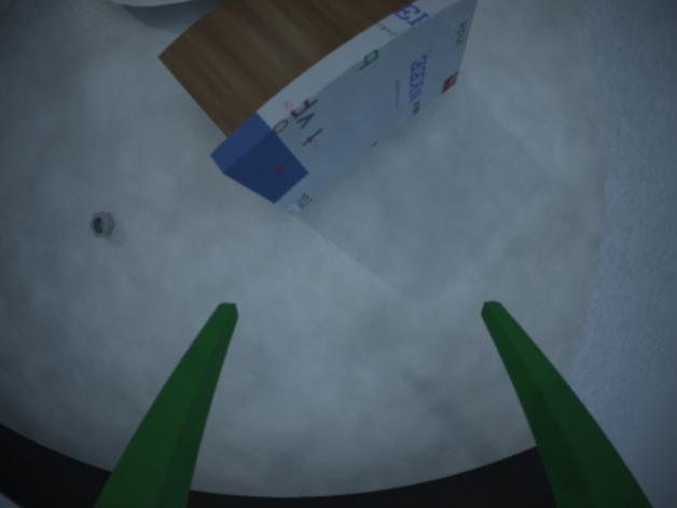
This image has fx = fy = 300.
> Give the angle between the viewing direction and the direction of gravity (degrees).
14 deg
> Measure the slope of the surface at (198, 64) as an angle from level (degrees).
0 deg
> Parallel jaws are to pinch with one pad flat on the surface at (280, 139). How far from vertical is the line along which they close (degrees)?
67 deg
